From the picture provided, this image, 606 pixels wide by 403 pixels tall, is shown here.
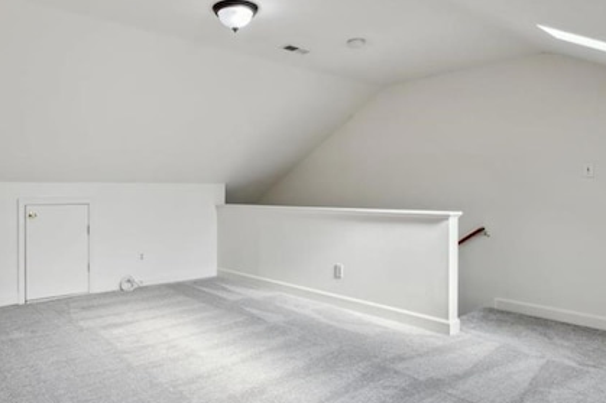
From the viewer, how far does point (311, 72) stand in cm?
477

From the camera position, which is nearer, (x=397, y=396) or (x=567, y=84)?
(x=397, y=396)

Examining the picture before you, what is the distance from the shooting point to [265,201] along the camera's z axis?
287 inches

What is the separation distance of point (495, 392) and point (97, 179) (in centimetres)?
437

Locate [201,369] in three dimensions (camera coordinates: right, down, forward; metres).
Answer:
(-0.69, 1.13, 2.94)

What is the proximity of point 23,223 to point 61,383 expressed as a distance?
2511mm

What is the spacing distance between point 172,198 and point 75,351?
9.26 ft

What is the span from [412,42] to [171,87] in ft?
7.24

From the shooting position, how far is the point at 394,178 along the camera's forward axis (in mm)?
5524

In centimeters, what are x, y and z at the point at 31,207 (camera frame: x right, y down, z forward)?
(-293, 6, 449)

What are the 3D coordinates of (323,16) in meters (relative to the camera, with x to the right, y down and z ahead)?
(0.13, -1.36, 3.30)

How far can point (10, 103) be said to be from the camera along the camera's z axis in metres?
3.47

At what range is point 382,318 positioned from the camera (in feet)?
14.0

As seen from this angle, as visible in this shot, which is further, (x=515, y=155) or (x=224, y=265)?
(x=224, y=265)

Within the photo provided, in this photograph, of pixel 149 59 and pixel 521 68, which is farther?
pixel 521 68

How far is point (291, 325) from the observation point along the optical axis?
3.98m

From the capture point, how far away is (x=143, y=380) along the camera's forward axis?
2.71 meters

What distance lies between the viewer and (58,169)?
4476 millimetres

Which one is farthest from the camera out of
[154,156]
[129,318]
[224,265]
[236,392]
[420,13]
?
[224,265]

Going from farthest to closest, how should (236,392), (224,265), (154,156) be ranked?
(224,265)
(154,156)
(236,392)

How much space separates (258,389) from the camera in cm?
268

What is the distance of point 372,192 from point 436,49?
6.63 ft

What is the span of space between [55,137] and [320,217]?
2808 millimetres
